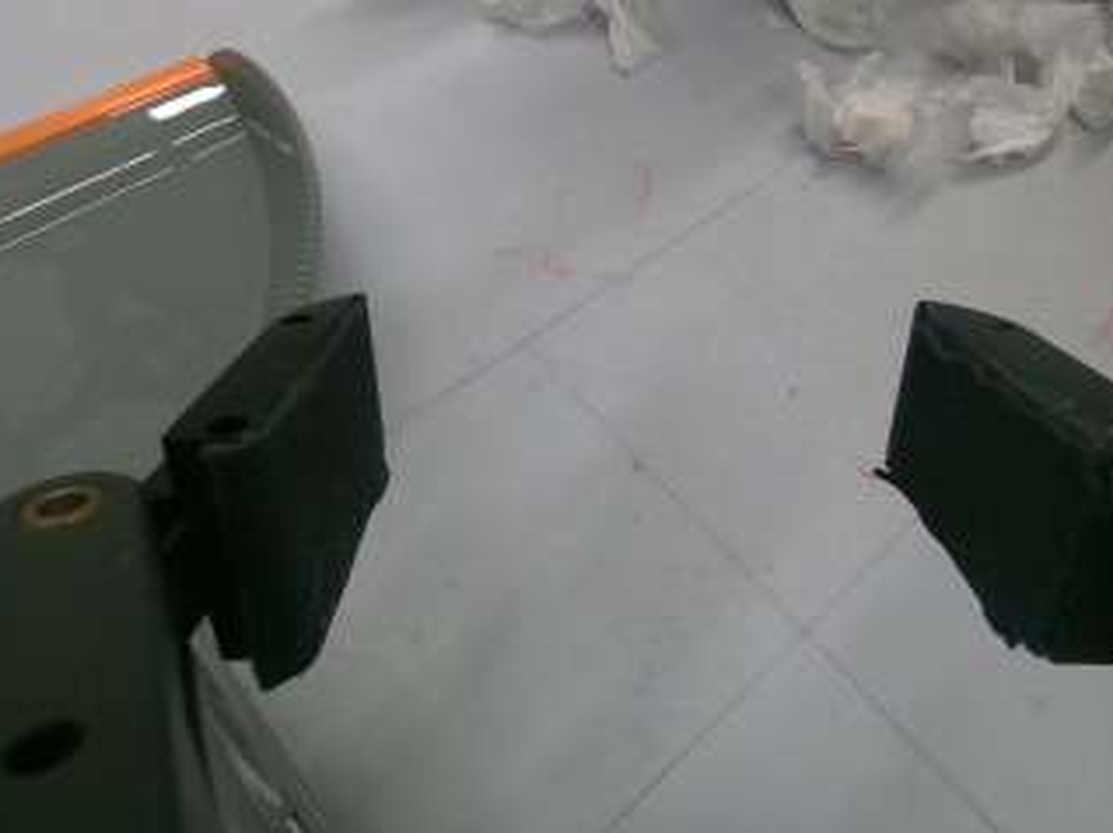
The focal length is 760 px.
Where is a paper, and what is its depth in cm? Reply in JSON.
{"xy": [862, 113], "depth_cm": 23.1}
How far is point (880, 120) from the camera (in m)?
0.230
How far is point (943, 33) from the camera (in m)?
0.252
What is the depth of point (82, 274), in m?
0.190
